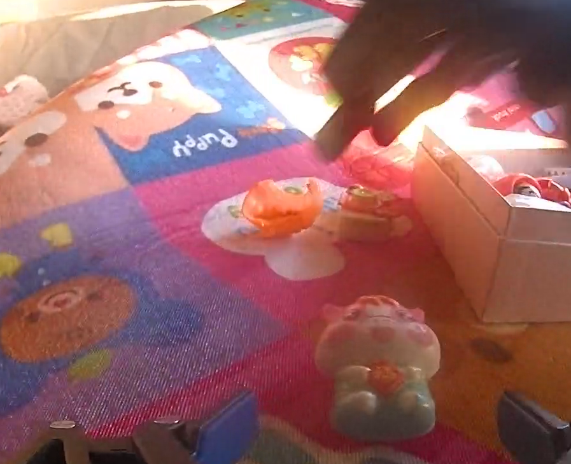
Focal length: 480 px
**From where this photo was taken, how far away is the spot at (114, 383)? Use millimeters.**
194

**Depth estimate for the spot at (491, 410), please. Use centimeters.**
17.7

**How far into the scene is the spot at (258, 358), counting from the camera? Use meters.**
0.215

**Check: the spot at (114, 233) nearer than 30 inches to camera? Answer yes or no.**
yes

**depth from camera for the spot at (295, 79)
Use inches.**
20.7

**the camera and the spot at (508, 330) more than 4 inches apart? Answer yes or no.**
yes

